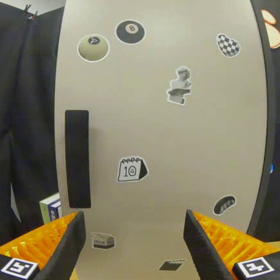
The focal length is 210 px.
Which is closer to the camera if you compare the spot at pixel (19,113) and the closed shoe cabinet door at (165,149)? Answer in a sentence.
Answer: Between the spot at pixel (19,113) and the closed shoe cabinet door at (165,149), the one closer to the camera is the closed shoe cabinet door at (165,149).
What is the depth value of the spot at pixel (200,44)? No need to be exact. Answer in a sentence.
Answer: Measured from the camera, the spot at pixel (200,44) is 29 cm away.
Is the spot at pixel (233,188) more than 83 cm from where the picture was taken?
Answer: no
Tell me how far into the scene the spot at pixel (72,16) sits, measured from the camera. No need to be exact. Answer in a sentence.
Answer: The distance between the lens and the spot at pixel (72,16) is 24 cm.
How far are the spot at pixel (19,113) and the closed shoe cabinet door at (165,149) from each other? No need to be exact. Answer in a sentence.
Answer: Going straight from the spot at pixel (19,113) to the closed shoe cabinet door at (165,149) covers 98 cm.
